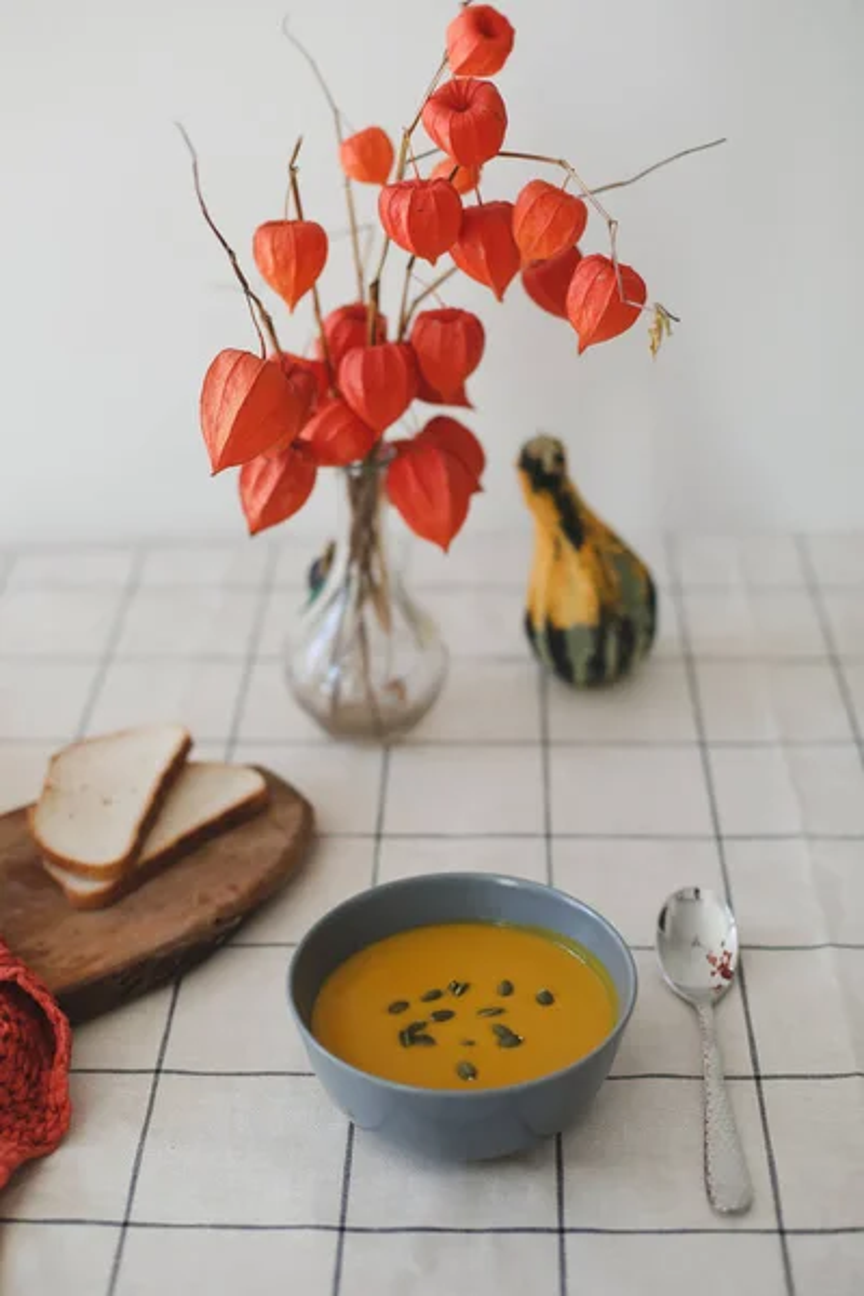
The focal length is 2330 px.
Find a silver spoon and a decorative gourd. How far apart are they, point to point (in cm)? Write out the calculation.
Silver spoon: pixel (705, 986), depth ≈ 103.5 cm
Decorative gourd: pixel (582, 579), depth ≈ 120.6 cm
Gap across the image ≈ 19.1 cm
Depth gap = 120.6 − 103.5 = 17.1 cm
Total distance = √(gap across the image² + depth gap²) = √(19.1² + 17.1²) = 25.6 cm
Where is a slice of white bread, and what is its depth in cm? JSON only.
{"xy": [176, 828], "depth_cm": 110.7}
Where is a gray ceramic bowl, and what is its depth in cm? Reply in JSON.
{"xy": [448, 1107], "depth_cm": 92.4}
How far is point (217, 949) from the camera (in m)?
1.071
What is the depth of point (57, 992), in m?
1.022
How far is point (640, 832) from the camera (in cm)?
113.7
